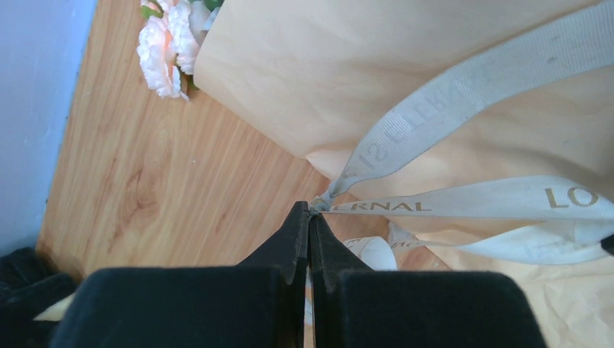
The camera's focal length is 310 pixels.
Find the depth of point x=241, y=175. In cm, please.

30.9 centimeters, roughly.

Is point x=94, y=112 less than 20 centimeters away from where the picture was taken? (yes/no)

no

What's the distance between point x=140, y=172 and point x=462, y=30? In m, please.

It's about 0.354 meters.

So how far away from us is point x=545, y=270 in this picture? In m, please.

Around 0.205 meters.

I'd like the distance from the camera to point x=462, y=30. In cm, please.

Maybe 13.1 centimeters.

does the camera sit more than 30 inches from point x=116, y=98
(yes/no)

no

